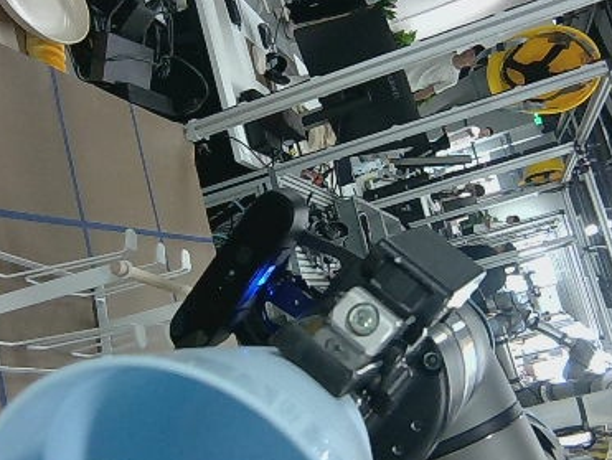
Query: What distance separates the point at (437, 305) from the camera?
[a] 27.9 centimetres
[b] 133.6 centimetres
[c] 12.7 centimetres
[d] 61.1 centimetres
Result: a
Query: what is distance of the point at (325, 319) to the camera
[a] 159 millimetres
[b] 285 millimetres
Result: b
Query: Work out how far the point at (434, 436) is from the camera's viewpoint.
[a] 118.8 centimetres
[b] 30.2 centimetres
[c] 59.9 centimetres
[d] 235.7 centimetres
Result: b
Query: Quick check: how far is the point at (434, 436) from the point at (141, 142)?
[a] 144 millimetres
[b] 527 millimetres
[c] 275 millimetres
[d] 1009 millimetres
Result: d
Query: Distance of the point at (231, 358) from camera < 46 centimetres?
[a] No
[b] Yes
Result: b
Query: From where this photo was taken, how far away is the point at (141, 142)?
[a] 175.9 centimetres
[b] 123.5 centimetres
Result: b
